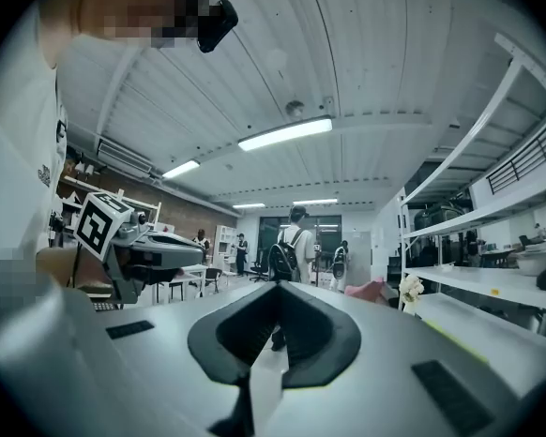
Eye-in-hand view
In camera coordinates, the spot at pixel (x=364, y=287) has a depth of 1.6 m.
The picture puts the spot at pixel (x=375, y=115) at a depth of 1.3 m.
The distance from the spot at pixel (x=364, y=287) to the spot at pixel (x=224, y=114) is 3.0 m.
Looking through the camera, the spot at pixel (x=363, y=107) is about 1.2 m away.
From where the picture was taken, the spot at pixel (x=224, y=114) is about 1.6 m away.
